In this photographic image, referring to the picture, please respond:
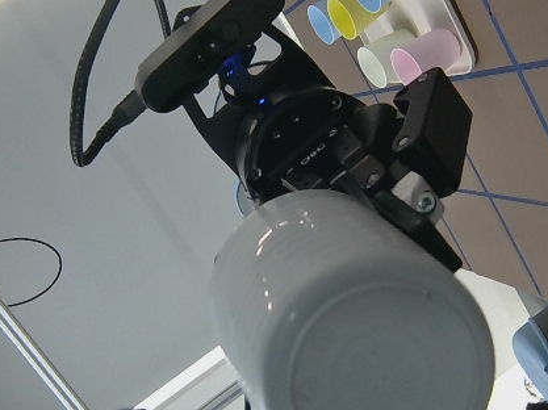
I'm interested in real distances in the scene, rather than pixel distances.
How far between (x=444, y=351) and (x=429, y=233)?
0.056 metres

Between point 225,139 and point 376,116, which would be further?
point 225,139

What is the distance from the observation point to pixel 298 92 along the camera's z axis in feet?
0.950

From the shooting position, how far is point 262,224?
0.758ft

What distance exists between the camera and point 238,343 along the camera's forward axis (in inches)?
7.70

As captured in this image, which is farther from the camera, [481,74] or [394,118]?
[481,74]

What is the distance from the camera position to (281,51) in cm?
31.9

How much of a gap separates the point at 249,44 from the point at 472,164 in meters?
0.887

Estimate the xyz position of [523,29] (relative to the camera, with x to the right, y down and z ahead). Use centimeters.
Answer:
(32.0, -22.5, 77.3)

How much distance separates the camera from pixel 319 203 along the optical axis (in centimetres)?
22.6

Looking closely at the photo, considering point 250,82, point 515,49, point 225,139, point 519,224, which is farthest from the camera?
point 519,224

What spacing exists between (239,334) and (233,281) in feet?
0.090

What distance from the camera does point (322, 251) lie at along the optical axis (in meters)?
0.186

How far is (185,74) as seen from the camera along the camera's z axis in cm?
29.7

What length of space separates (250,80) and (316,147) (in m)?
0.055

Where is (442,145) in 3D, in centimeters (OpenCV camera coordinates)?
(6.6, -2.3, 23.7)

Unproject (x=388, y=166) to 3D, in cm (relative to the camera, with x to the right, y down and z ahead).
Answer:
(4.6, -1.6, 24.5)

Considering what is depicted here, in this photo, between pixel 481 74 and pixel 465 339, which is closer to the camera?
pixel 465 339

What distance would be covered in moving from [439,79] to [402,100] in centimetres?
2.2

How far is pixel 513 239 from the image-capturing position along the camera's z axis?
114.0 centimetres

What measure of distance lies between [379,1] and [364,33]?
0.939 ft

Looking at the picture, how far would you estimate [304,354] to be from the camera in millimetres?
175

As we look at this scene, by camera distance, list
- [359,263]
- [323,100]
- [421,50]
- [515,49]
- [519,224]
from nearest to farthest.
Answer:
1. [359,263]
2. [323,100]
3. [515,49]
4. [421,50]
5. [519,224]
